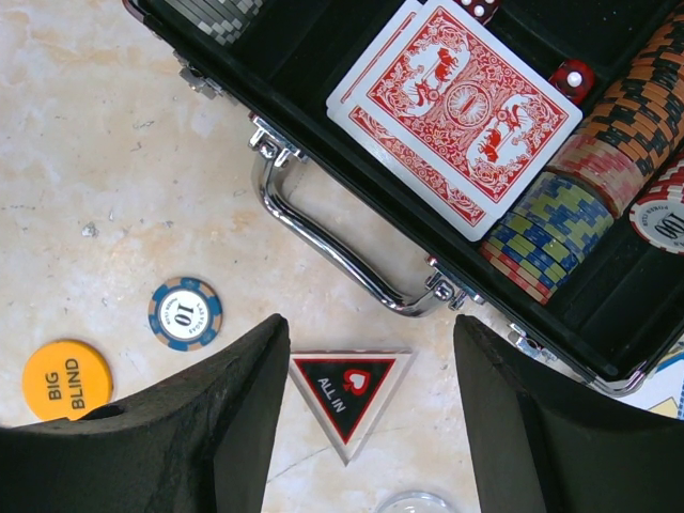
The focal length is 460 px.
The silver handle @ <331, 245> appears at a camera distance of 23.8 cm.
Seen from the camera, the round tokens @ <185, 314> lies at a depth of 25.8 cm.
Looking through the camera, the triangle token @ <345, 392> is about 24.9 cm away.
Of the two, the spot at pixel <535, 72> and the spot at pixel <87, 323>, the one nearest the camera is the spot at pixel <535, 72>.
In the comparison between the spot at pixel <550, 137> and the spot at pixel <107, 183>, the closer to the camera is the spot at pixel <550, 137>.
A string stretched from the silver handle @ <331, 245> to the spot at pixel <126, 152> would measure 12.2 cm.
